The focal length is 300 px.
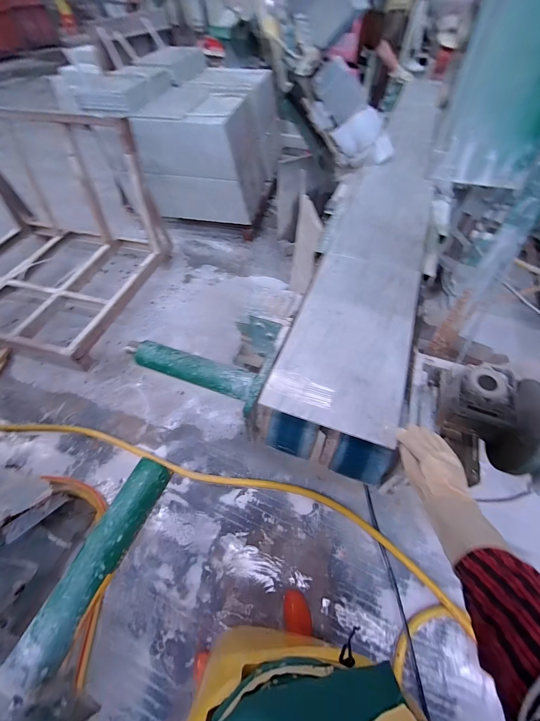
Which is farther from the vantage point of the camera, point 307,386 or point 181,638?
point 181,638

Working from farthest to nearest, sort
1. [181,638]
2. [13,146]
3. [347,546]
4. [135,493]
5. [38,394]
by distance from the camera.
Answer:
[13,146]
[38,394]
[347,546]
[181,638]
[135,493]

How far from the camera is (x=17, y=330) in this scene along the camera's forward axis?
160.0 cm

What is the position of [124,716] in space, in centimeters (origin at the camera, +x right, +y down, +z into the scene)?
(-43.3, 105.4, 87.5)

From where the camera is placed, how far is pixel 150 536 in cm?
117.6

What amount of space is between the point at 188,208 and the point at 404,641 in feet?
8.23

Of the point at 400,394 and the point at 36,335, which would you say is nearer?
the point at 400,394

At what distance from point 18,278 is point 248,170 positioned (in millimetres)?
1682

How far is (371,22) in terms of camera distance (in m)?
1.87

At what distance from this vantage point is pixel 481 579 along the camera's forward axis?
0.35m

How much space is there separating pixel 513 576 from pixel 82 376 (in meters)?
1.85

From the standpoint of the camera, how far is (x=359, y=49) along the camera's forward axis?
191.6 cm

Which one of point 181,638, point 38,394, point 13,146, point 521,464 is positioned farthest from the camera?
point 13,146

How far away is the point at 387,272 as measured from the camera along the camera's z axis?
0.94m

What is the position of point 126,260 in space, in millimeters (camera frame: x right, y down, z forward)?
(-1094, -759, 2253)

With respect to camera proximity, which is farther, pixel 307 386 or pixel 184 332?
pixel 184 332

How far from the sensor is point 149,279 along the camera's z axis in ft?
6.63

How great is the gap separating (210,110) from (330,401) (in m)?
1.95

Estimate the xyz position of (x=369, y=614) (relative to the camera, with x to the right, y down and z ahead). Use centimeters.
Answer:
(35.2, 89.7, 104.6)

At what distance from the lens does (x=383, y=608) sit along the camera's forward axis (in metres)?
1.05

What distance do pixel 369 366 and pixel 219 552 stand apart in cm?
95.6

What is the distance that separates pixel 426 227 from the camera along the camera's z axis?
101.6 cm

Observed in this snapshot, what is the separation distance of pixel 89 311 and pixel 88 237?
577 millimetres
